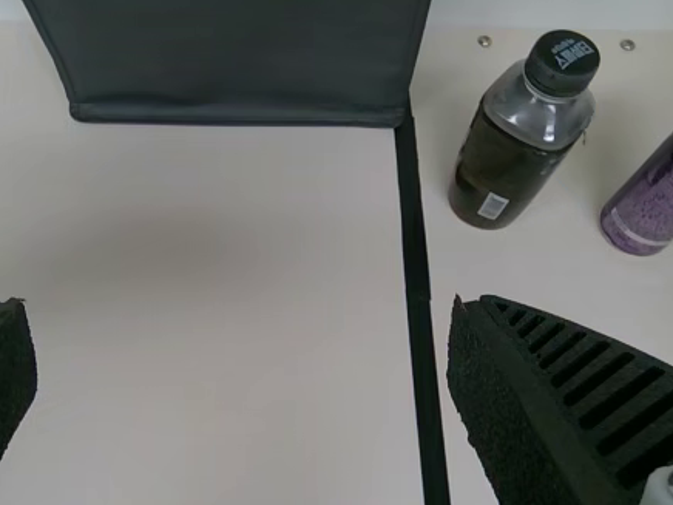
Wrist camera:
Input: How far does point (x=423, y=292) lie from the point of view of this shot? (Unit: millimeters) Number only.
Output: 482
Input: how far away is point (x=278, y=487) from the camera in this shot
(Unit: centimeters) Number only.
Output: 40.4
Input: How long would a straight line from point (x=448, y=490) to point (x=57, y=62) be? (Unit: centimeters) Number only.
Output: 44.2
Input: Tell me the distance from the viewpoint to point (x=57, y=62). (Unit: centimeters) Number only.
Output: 47.8
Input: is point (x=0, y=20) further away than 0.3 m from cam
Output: yes
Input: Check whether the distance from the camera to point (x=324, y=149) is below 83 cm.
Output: yes
